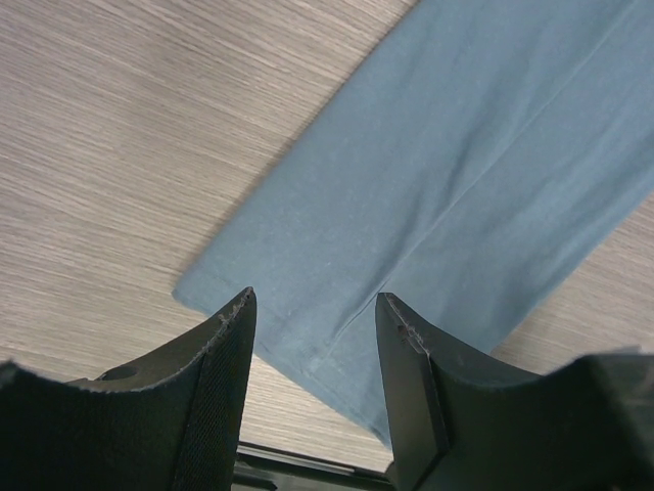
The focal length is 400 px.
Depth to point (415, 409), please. ~8.9 centimetres
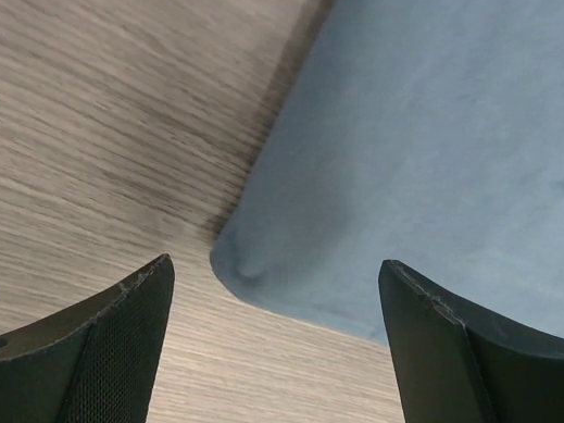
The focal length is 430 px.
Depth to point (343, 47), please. ~14.6 centimetres
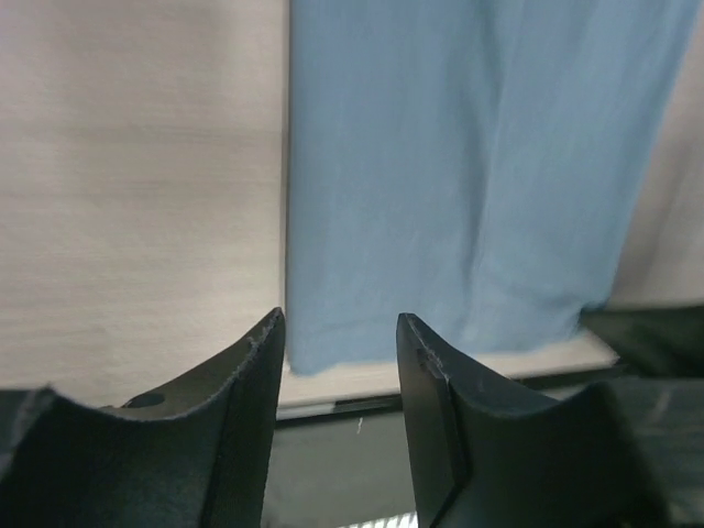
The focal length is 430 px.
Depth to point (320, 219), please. ~23.0 centimetres
